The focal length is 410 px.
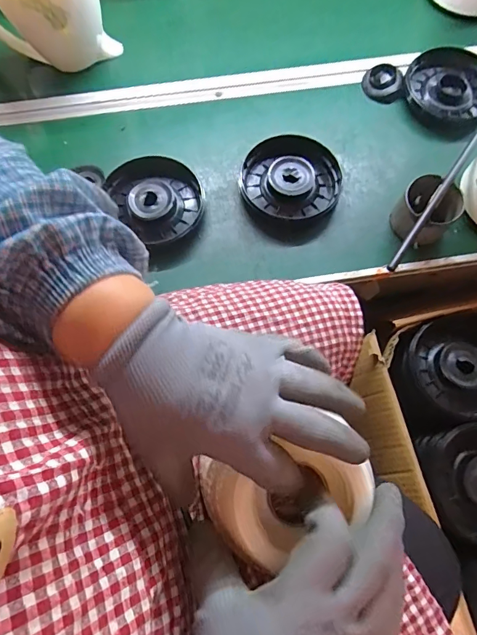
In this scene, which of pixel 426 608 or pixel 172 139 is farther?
pixel 172 139

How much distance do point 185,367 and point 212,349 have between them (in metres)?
0.021

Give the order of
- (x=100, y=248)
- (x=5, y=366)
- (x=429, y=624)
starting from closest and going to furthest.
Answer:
1. (x=5, y=366)
2. (x=100, y=248)
3. (x=429, y=624)

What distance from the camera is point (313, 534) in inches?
8.93

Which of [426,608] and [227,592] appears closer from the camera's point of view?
[227,592]

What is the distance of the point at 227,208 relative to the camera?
22.11 inches

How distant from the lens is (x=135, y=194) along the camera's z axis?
1.766 ft

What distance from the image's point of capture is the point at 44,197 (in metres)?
0.227

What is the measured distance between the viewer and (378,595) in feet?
0.744

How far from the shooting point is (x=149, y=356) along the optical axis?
22.5cm

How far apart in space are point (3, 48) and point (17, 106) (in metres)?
0.104

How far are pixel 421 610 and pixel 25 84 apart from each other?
2.767ft

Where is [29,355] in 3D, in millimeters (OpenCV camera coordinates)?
(-120, 22, 233)

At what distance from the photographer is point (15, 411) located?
201mm

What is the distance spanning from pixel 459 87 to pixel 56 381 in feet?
2.249

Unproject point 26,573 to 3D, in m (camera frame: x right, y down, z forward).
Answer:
(-0.092, 0.111, 0.176)

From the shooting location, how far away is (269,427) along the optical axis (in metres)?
0.235

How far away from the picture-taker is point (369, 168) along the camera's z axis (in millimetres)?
582

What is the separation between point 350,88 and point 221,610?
2.214ft

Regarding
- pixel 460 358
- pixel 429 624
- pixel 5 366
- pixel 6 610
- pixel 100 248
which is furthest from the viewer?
pixel 460 358

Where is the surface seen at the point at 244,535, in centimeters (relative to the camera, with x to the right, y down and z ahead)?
(0.4, 14.2, 26.4)

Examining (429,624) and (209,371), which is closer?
(209,371)

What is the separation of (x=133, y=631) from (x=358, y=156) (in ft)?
1.939
